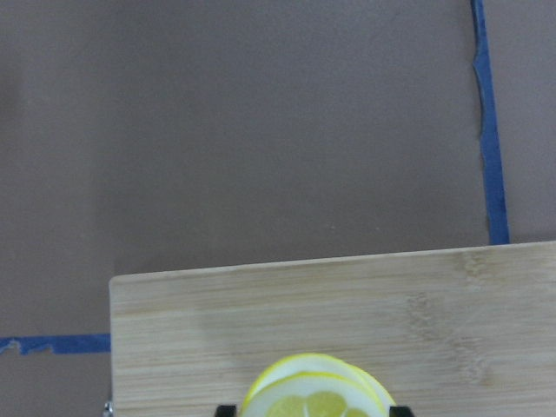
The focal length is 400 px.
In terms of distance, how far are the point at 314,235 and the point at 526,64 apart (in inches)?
6.06

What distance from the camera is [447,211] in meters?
0.222

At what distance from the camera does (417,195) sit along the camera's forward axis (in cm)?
22.4

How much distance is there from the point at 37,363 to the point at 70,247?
6.9 cm

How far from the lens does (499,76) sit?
22.6 centimetres

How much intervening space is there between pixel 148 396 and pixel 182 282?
0.201 feet

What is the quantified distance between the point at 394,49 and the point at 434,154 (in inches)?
2.55

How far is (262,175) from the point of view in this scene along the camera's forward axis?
0.231 metres

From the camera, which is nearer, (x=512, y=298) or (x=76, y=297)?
(x=512, y=298)

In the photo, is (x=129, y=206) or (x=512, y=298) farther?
(x=129, y=206)

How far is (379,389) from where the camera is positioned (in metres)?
0.187

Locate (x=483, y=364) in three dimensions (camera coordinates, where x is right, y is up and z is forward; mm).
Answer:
(102, -78, 200)

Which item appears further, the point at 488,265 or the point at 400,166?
the point at 400,166

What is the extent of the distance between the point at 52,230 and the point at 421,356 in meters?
0.217

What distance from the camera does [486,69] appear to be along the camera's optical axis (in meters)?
0.227

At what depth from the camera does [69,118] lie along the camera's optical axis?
0.242 metres

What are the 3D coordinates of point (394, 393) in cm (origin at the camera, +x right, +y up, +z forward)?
(5.8, -9.3, 20.2)

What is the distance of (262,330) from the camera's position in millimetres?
208

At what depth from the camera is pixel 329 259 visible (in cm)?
21.1

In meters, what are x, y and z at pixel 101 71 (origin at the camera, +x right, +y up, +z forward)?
(-0.108, 0.082, 0.243)

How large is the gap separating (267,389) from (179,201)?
0.421ft
